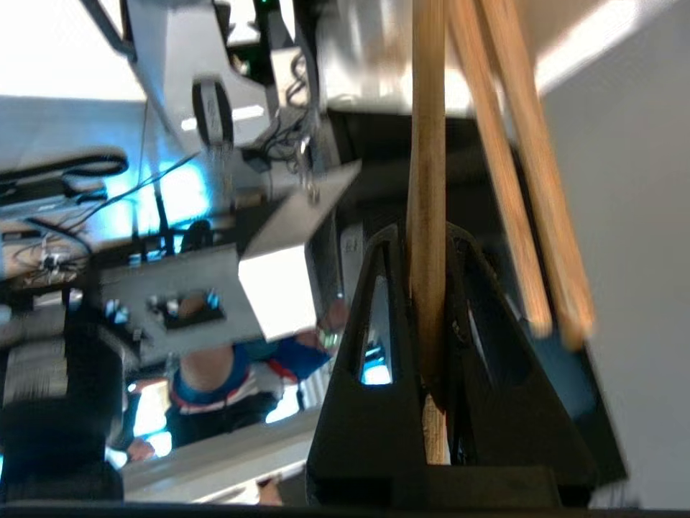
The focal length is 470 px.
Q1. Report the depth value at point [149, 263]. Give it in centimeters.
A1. 35 centimeters

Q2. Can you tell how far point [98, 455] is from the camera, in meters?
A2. 0.34 meters

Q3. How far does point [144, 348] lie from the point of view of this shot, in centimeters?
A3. 40 centimeters

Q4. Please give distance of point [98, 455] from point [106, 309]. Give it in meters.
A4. 0.11 meters

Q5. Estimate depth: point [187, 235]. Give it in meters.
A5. 0.36 meters

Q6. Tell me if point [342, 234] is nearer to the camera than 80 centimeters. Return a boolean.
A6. true

